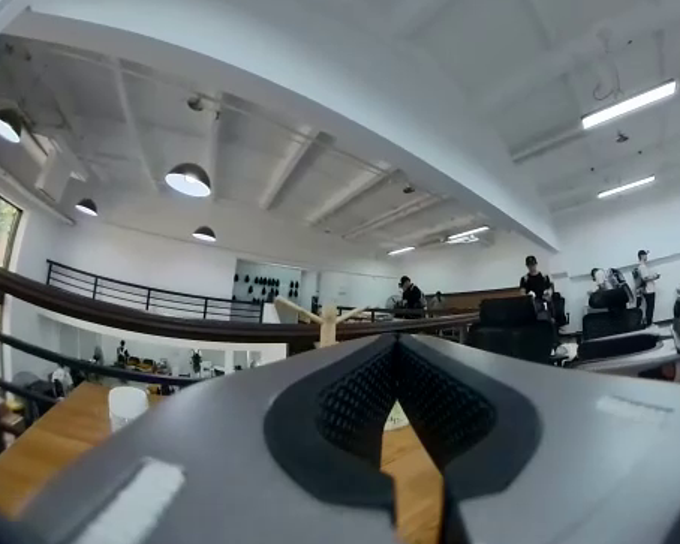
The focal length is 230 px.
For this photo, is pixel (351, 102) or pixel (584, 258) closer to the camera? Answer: Pixel (351, 102)
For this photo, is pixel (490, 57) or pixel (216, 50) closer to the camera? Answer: Pixel (216, 50)
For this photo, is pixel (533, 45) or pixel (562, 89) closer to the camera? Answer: Pixel (533, 45)
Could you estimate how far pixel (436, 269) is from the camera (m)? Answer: 6.41 m
